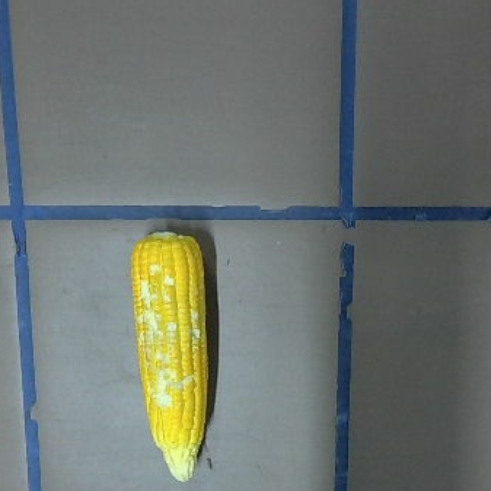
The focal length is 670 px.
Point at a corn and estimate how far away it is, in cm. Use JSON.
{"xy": [168, 284], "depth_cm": 45.6}
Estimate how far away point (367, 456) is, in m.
0.525
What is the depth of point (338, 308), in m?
0.502
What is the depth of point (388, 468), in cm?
52.7
